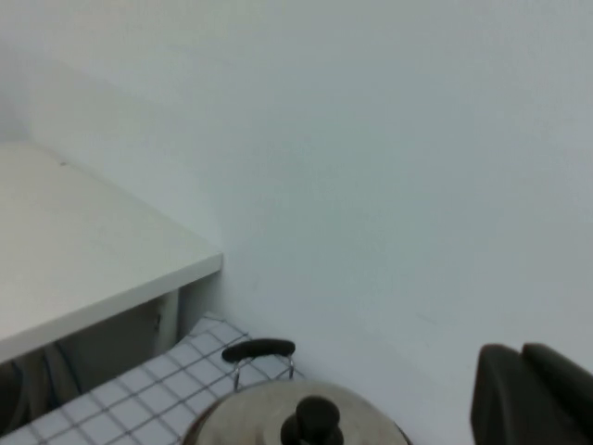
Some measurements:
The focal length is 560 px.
(1) Which is farther from the spot the photo was taken from, the point at [550, 170] or the point at [258, 188]?
Solution: the point at [258, 188]
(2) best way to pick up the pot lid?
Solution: Grip the round black knob in the middle and lift it straight up.
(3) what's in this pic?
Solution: A lidded pot with black handles sits on a white tiled surface next to a white shelf and a plain wall, with part of a dark gripper at the lower right.
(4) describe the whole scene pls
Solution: A metal lid with a black knob and a black side handle show at the bottom of the frame, over a white tiled surface with dark grout lines. A white shelf or tabletop juts in from the left with a shadowy space under it, and a plain pale wall fills most of the view. Dark gripper parts poke in at the lower right corner.
